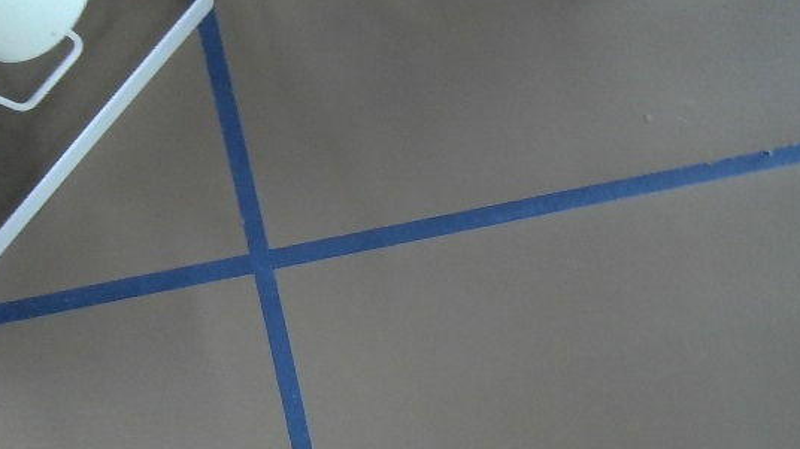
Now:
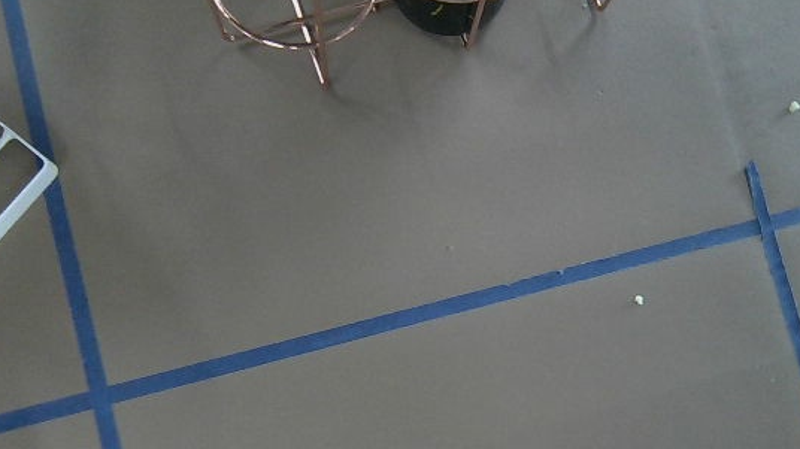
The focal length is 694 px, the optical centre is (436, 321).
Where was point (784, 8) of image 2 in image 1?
out of view
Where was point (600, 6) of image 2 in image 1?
out of view
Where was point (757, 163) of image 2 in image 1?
out of view
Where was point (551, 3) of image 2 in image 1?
out of view
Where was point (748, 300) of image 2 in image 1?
out of view
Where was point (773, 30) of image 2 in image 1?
out of view
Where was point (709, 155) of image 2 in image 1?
out of view
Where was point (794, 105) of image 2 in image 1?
out of view
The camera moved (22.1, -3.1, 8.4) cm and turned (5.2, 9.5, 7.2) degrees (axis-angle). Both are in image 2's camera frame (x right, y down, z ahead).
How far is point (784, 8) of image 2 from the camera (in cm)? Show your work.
Match in image 1: out of view, so can't triangulate
Depth ≈ 42.6 cm
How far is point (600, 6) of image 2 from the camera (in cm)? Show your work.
Match in image 1: out of view, so can't triangulate
Depth ≈ 39.7 cm
